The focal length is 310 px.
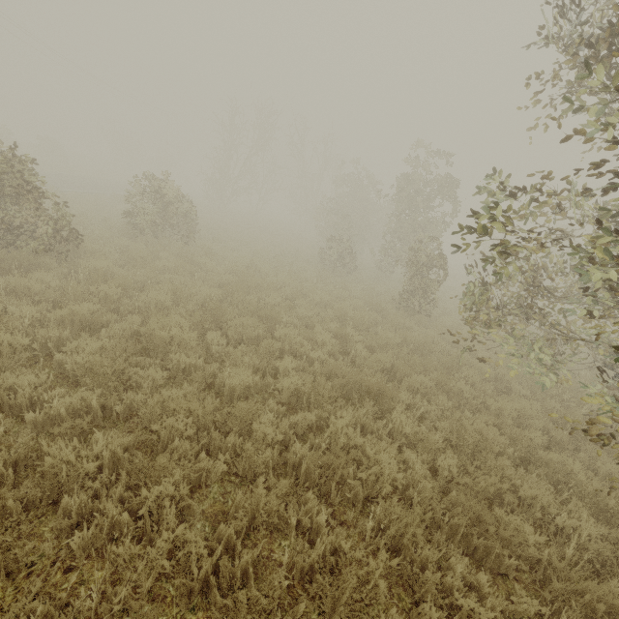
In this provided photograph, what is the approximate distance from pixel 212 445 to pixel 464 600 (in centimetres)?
315

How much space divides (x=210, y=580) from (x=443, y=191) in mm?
17817

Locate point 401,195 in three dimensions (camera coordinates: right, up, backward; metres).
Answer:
(4.94, 6.08, -16.56)

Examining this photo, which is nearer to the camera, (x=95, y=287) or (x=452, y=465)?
(x=452, y=465)

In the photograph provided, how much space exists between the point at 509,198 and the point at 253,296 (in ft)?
23.2

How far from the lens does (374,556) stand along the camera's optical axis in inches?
133

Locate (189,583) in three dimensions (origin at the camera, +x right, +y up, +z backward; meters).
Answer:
(-0.97, -2.21, -2.49)

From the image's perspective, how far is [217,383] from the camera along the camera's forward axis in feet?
17.4

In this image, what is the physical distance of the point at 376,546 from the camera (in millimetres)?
3385

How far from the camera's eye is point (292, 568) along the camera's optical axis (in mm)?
3066

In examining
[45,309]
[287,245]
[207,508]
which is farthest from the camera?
[287,245]

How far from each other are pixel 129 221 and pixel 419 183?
13322 mm

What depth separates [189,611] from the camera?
2.57 metres

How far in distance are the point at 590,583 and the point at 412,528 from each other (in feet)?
5.54

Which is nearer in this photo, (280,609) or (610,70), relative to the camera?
(280,609)

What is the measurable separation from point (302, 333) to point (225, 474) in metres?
4.30

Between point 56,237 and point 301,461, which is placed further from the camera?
point 56,237

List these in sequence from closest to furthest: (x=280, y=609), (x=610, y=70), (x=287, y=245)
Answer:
1. (x=280, y=609)
2. (x=610, y=70)
3. (x=287, y=245)

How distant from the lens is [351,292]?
1348 cm

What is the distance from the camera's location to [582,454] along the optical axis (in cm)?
583

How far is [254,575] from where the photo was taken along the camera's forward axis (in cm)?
292

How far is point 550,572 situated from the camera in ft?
11.2

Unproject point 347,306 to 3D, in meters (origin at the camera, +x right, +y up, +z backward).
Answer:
(1.21, 0.11, -9.82)
